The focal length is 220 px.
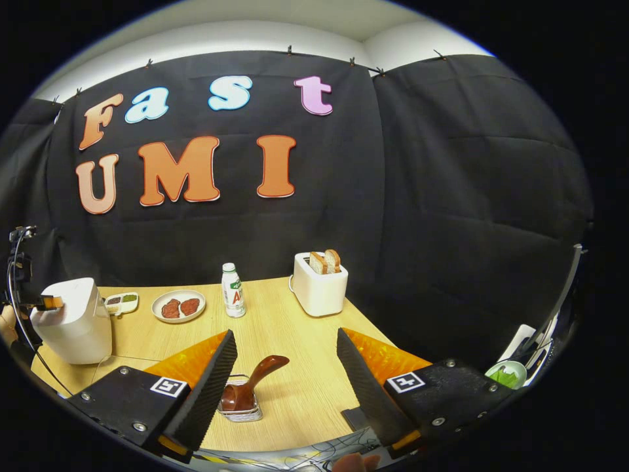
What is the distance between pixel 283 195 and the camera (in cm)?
86.6

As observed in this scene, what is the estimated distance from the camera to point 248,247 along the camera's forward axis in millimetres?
876

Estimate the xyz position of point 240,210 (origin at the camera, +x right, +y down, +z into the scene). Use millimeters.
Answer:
(-303, -123, 820)

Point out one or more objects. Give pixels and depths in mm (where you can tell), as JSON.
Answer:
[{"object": "wooden table", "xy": [286, 315], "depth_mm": 593}, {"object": "brown wooden spoon", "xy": [246, 389]}, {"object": "little sauce tray", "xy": [122, 301], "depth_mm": 520}, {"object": "green bowl", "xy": [506, 373]}, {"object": "cooker", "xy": [74, 324]}, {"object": "small white bottle", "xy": [232, 290], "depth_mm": 547}]

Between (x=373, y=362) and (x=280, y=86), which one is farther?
(x=280, y=86)

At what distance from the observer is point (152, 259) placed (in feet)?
2.409

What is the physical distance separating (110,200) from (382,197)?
1326mm

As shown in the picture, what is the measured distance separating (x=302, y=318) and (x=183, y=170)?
772 millimetres

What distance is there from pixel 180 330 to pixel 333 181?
34.95 inches

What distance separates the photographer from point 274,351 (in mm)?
436

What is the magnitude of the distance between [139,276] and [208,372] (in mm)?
1020

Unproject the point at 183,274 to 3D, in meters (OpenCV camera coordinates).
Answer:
(-0.584, 0.198, 0.801)

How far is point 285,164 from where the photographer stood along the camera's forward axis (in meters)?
0.833

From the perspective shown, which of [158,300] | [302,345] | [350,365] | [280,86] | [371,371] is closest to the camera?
[371,371]

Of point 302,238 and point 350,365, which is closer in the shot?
point 350,365

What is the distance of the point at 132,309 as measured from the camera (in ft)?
1.613

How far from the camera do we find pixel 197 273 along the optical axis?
2.705 ft

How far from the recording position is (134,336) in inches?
14.85
